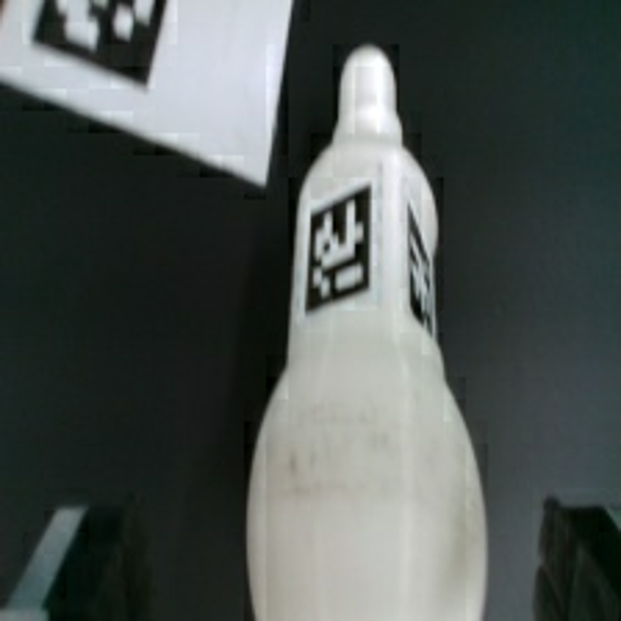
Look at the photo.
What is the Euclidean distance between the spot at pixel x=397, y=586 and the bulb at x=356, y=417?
2.1cm
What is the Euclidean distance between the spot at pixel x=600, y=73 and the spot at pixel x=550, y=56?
2.4cm
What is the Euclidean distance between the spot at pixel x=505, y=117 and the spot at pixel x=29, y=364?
19.2cm
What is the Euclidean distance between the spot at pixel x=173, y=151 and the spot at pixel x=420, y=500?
12.5cm
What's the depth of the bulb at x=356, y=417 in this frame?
9.5cm
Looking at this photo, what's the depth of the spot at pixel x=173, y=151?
17.1cm
